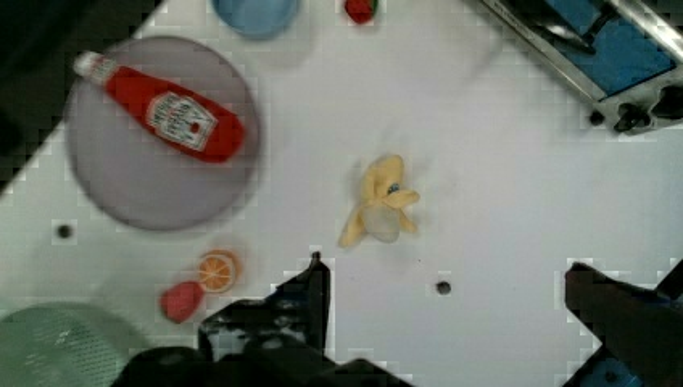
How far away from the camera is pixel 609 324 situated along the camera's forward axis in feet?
0.469

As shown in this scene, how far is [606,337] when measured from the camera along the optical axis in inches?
5.68

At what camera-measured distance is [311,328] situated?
0.380ft

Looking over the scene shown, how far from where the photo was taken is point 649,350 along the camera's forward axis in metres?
0.124

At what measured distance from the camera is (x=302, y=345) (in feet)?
0.332

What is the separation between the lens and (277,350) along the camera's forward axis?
0.098 metres

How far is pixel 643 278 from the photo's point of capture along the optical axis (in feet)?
1.980
